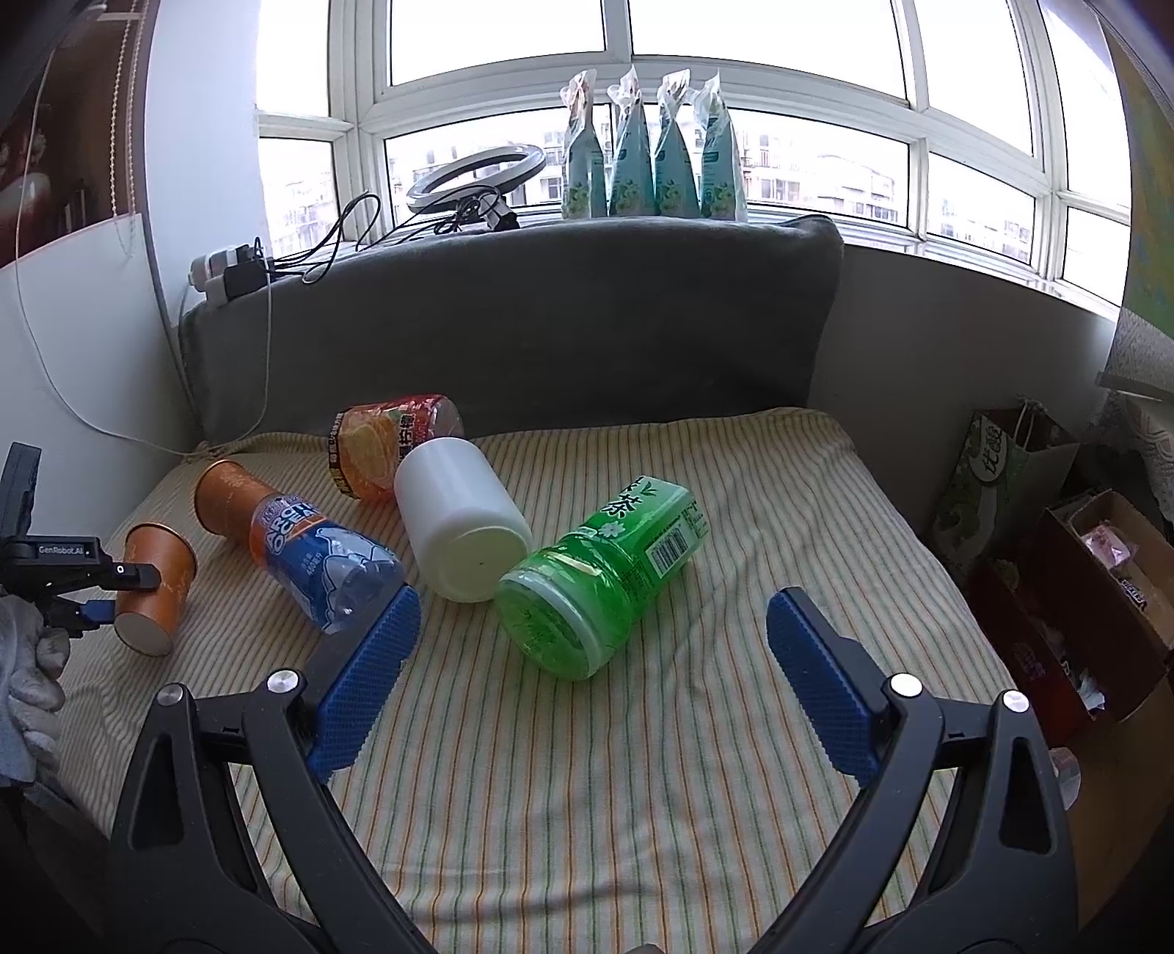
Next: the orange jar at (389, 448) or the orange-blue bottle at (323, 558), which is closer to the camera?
orange-blue bottle

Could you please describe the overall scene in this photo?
Several bottles and paper cups, along with a white cylindrical container, lie on a striped cloth in front of a grey padded back. Behind it are large windows with a ring light and some teal pouches by the sill. A black gripper with blue pads is in the foreground, and another gripper holds a cup on the left.

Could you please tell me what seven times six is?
Forty-two.

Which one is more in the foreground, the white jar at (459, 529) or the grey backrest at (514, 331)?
white jar

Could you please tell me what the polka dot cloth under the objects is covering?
The cloth is striped, not polka dot.

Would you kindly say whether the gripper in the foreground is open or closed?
The gripper in the foreground is open.

